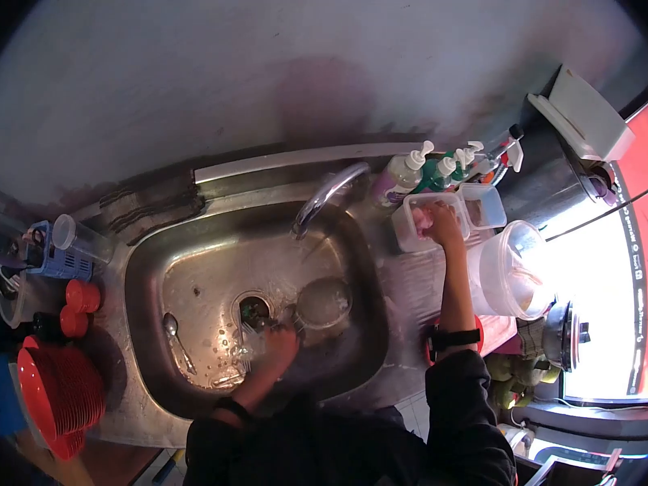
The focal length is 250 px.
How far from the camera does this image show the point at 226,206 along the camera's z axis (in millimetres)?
494

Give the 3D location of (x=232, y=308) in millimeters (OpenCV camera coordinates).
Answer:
(-231, 163, 582)

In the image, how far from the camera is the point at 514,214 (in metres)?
0.70

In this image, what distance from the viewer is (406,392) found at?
17.62 inches

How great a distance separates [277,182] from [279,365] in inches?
14.92

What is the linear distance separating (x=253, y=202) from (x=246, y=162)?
0.10 metres

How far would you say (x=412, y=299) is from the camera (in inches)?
20.00

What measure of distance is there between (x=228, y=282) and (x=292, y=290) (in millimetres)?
167

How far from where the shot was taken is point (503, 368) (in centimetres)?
102.7

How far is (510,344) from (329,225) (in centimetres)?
106.1

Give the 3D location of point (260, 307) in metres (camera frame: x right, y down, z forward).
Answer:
(-0.162, 0.163, 0.606)

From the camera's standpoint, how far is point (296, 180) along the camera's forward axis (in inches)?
21.41

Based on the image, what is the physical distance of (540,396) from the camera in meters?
0.83

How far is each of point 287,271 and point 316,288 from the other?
0.286 feet

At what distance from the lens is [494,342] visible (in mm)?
515

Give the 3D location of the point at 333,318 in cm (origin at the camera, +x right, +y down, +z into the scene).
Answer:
(2.1, 17.0, 54.0)

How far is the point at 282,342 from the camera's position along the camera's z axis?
48.0 centimetres
